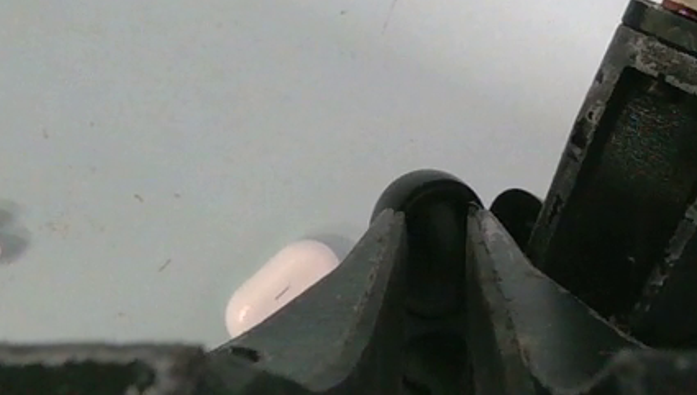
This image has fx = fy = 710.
greater camera distance (point x=648, y=7, point x=291, y=177) = Point x=291, y=177.
point x=71, y=382 depth (from camera) = 3.7 cm.
point x=27, y=218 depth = 34.7 cm.
point x=27, y=218–point x=291, y=177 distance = 12.6 cm.
point x=304, y=115 camera range = 38.6 cm.
lens-to-point x=122, y=215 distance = 36.3 cm.
point x=127, y=172 observed depth = 35.9 cm.
d(point x=304, y=115, point x=648, y=7) = 29.4 cm.
